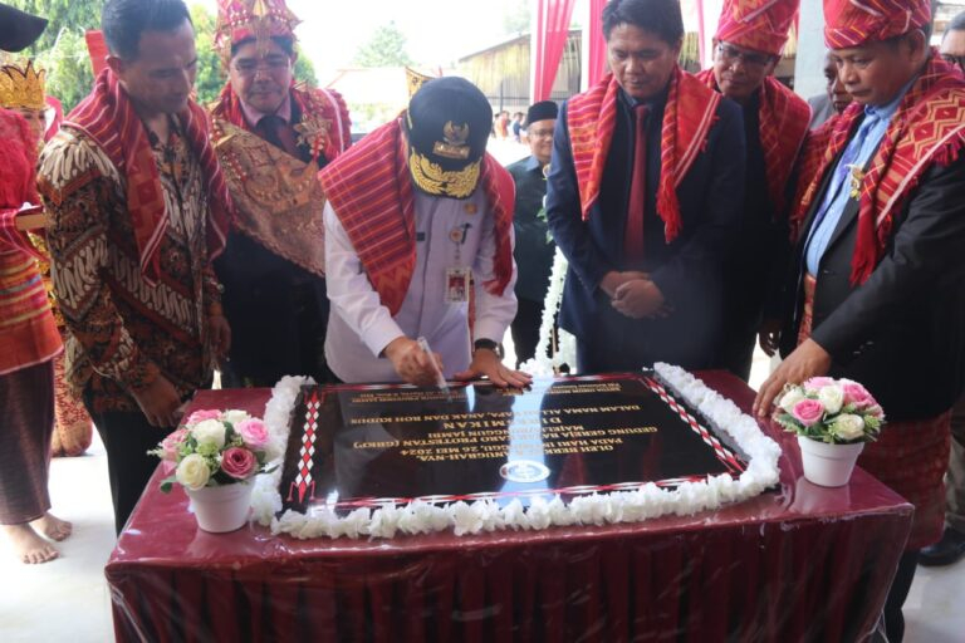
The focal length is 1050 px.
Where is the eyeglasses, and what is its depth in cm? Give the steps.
Pixel: (743, 57)
Edge pixels: (718, 50), (769, 62)
Span in pixels = √((769 − 718)² + (62 − 50)²) = 52 px
True span ≈ 13.9 cm
Depth = focal length × true span ÷ span in pixels = 1050 × 13.9 ÷ 52 = 280.7 cm
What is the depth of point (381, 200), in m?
2.288
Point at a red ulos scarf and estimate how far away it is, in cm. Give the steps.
Pixel: (142, 167)
Edge pixels: (94, 84), (212, 258)
Span in pixels = √((212 − 94)² + (258 − 84)²) = 210 px
True span ≈ 44.9 cm
Depth = focal length × true span ÷ span in pixels = 1050 × 44.9 ÷ 210 = 224.5 cm
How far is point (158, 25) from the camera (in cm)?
221.0
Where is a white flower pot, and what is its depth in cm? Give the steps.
Pixel: (221, 506)
Edge pixels: (194, 510), (250, 501)
Span in pixels = √((250 − 194)² + (510 − 501)²) = 57 px
True span ≈ 9.5 cm
Depth = focal length × true span ÷ span in pixels = 1050 × 9.5 ÷ 57 = 175.0 cm
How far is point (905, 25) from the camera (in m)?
2.170
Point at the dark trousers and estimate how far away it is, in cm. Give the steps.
Pixel: (127, 456)
Edge pixels: (119, 533), (125, 411)
Span in pixels = √((125 − 119)² + (533 − 411)²) = 122 px
True span ≈ 28.2 cm
Depth = focal length × true span ÷ span in pixels = 1050 × 28.2 ÷ 122 = 242.7 cm
